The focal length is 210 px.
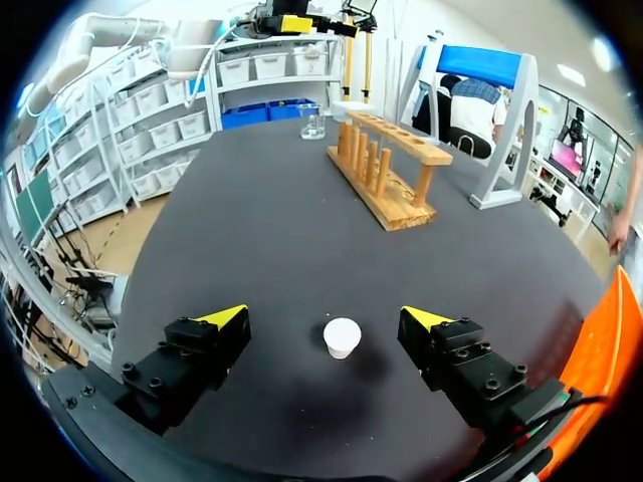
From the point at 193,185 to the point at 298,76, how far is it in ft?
5.65

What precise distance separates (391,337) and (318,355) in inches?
2.06

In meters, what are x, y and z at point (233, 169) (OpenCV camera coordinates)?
(-0.171, -0.123, 0.353)

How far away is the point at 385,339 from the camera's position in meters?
0.13

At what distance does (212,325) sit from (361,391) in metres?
0.10

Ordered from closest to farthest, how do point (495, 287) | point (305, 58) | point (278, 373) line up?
point (278, 373) < point (495, 287) < point (305, 58)

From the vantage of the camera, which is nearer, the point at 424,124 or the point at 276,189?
the point at 276,189

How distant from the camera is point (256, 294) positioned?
16.3 centimetres

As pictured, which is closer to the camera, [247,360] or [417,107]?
[247,360]

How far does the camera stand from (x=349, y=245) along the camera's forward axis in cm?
20.6

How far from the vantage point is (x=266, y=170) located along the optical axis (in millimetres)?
341

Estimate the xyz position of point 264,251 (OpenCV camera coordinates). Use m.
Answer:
(-0.059, 0.015, 0.200)

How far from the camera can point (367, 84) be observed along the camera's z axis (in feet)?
5.61

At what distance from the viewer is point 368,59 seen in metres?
1.51

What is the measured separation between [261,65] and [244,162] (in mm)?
1631

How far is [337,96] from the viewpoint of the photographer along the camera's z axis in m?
1.91

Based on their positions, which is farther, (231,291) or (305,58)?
(305,58)

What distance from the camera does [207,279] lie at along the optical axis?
0.17 metres

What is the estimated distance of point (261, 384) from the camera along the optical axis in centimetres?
10.9

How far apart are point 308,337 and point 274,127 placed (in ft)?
2.13

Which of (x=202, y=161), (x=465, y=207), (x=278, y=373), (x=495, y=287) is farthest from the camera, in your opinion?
(x=202, y=161)

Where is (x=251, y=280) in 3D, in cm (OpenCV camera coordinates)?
(-6.5, 3.9, 17.4)

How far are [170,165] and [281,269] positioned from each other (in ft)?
7.07
